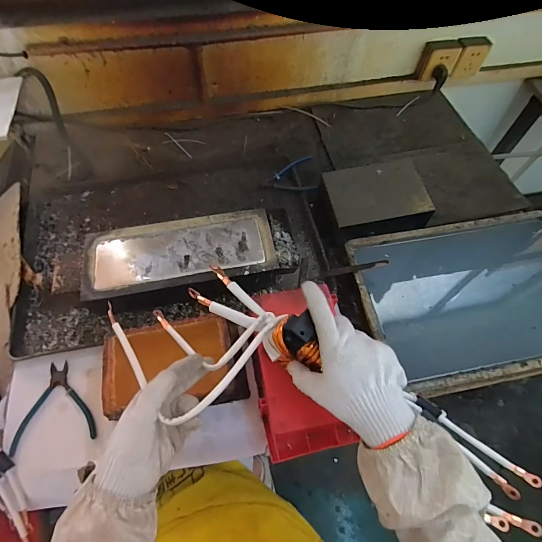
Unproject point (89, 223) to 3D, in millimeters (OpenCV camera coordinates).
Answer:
(-399, -104, 754)

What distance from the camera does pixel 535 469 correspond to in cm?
114.9

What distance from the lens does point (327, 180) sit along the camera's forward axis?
2.430ft

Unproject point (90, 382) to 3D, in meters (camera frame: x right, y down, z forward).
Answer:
(-0.314, 0.194, 0.595)

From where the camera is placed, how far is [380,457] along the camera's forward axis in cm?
32.1

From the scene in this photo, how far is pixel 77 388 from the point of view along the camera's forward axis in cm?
58.8

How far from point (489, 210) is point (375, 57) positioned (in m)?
0.506

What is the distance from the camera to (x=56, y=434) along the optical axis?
0.557 m

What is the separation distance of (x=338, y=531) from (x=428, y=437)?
1.118 metres

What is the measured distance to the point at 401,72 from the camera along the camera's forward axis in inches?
38.55

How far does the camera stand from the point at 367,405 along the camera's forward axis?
1.094 ft

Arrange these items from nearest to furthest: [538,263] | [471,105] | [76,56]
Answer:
[538,263] < [76,56] < [471,105]

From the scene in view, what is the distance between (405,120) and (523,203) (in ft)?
1.232

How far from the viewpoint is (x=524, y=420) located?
127.8 centimetres

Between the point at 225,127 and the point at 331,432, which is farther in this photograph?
the point at 225,127

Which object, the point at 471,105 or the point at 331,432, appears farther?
the point at 471,105

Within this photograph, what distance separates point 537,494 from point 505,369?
0.803 m

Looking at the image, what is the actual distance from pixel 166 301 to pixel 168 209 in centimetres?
22.3

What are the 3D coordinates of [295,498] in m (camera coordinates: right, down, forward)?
(0.090, 0.825, 1.243)

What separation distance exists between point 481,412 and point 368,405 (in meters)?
1.251

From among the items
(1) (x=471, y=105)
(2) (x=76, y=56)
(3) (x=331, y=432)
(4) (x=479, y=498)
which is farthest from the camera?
(1) (x=471, y=105)

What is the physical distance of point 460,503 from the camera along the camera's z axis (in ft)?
0.970

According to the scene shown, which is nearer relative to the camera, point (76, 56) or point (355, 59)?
point (76, 56)
